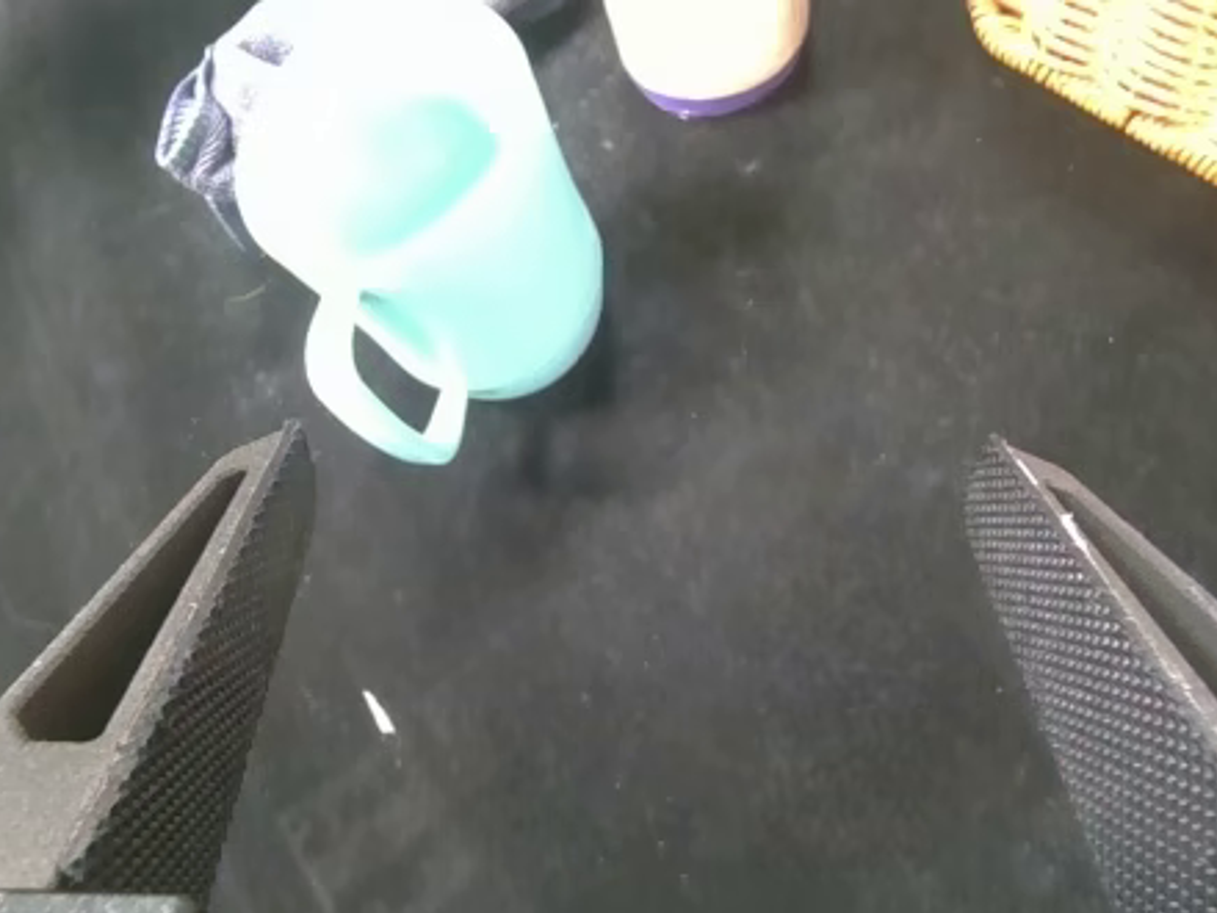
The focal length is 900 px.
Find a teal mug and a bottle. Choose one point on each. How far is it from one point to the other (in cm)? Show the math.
Teal mug: pixel (407, 197), depth ≈ 23.3 cm
Bottle: pixel (709, 51), depth ≈ 27.7 cm
Difference across the image ≈ 10.5 cm
Depth difference = 27.7 - 23.3 = 4.4 cm
Straight-line distance = √(difference across the image² + depth difference²) = √(10.5² + 4.4²) = 11.4 cm
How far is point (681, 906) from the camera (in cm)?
23.0
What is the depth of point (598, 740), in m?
0.249
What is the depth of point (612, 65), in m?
0.316
